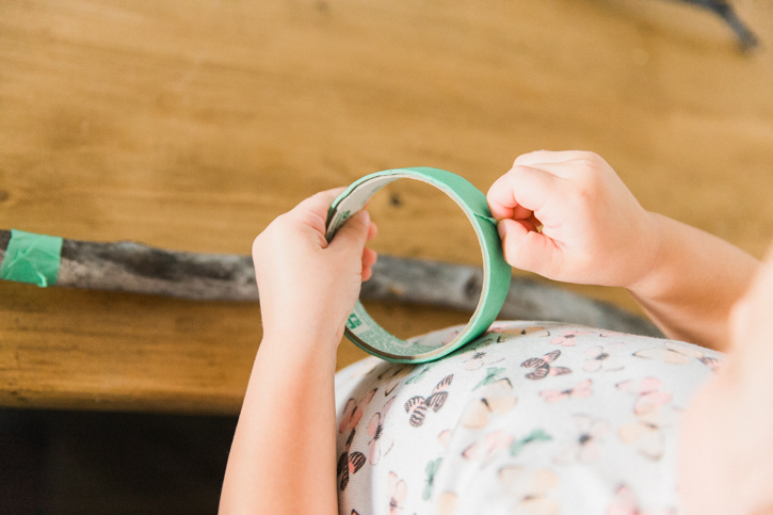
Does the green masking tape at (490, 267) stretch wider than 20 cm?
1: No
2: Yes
1
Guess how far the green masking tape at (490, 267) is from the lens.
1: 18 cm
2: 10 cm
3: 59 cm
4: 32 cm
4
